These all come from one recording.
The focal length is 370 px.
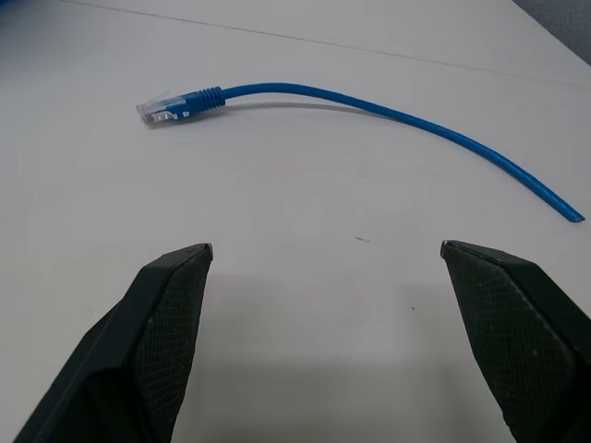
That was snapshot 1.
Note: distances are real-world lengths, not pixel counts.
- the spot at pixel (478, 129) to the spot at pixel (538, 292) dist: 18.1 centimeters
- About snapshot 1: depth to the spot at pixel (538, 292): 6.8 centimeters
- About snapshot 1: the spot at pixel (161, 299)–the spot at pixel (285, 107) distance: 16.0 centimeters
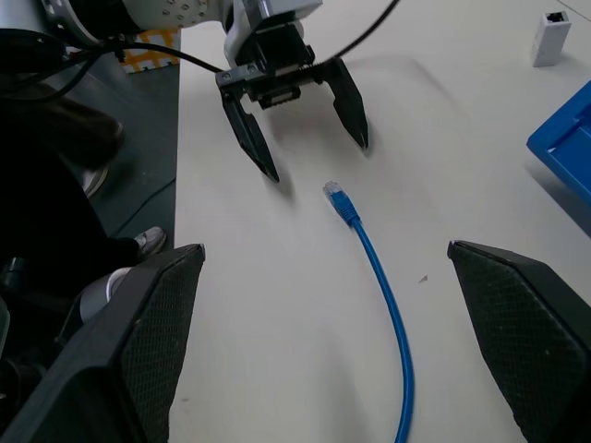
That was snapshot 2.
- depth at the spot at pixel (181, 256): 8.9 centimeters
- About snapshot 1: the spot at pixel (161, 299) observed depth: 6.8 centimeters
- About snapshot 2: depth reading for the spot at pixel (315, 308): 22.7 centimeters
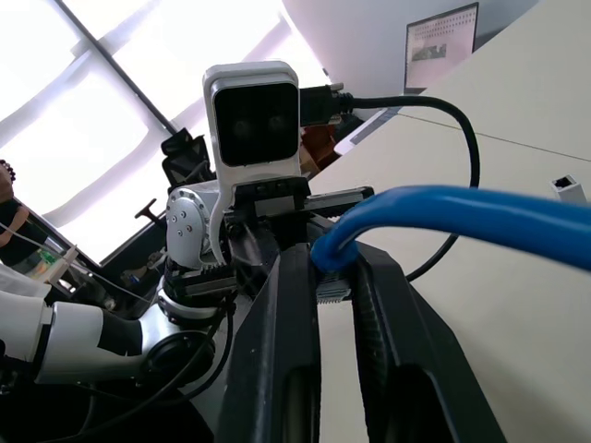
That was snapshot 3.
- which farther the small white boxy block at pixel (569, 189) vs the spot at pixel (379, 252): the small white boxy block at pixel (569, 189)
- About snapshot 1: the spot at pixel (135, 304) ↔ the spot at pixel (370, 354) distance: 7.7 centimeters
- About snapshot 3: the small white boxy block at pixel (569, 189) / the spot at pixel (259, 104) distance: 26.7 centimeters
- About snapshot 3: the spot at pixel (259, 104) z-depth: 16.6 centimeters
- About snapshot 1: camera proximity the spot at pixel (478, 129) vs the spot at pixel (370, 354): the spot at pixel (370, 354)
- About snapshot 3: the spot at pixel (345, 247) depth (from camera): 7.7 centimeters
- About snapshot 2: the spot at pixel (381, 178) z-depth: 27.5 centimeters
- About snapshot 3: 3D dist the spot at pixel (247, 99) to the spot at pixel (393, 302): 12.4 centimeters
